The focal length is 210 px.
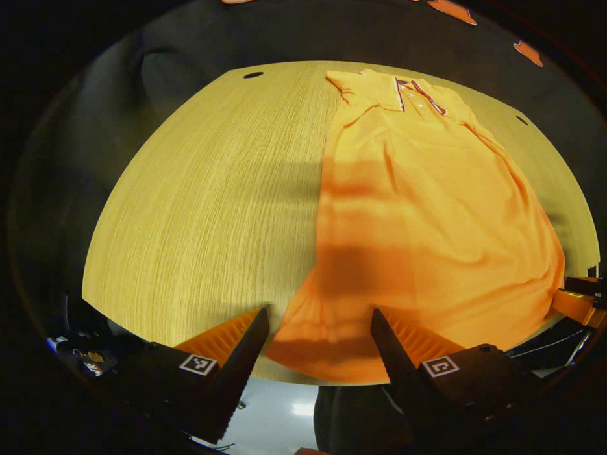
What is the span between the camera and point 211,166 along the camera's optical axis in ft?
0.743

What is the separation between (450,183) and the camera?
0.182m

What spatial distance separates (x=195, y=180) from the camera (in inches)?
8.63

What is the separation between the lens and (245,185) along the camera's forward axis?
203mm

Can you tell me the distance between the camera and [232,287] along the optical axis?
157 millimetres

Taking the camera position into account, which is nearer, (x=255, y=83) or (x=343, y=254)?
(x=343, y=254)

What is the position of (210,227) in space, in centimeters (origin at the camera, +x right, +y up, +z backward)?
(-8.9, 0.0, -18.4)

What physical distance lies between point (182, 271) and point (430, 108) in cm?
44.2

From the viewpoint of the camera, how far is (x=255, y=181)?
0.204m

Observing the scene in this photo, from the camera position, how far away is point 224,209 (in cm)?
19.2

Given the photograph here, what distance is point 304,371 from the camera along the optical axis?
12.2 centimetres

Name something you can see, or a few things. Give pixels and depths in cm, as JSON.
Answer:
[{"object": "desk", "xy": [210, 205], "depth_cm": 19.7}, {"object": "shirt", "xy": [424, 232], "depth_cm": 16.2}]

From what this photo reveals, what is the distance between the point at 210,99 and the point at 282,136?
298 mm

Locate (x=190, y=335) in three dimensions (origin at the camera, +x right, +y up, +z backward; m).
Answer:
(-0.104, -0.108, -0.142)

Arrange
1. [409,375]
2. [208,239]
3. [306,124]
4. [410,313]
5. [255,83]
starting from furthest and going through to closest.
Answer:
[255,83] → [306,124] → [208,239] → [410,313] → [409,375]

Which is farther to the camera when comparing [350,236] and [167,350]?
[350,236]

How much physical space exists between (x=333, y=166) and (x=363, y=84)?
271 mm

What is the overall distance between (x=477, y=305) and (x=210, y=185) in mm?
302
